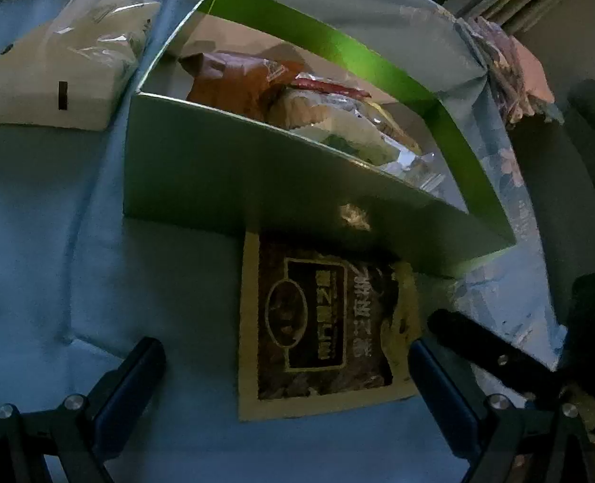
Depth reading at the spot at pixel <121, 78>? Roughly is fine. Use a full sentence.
The camera is separated from the spot at pixel <121, 78> by 12 centimetres.
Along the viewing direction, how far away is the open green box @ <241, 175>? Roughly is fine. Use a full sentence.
Along the camera's viewing axis, the open green box @ <241, 175> is 11 centimetres out.
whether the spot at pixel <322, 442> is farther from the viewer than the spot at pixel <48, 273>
Yes.
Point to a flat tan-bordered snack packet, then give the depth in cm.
<322, 331>, 14 centimetres
